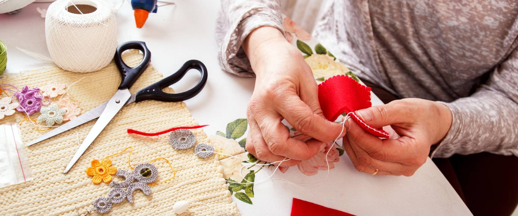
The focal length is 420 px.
Input: length the black-handled scissors at column 129, row 97 please
A. 35 cm B. 19 cm
Output: B.
Input: Find the depth of the black-handled scissors at column 129, row 97.
A. 27 cm B. 43 cm
Output: B.
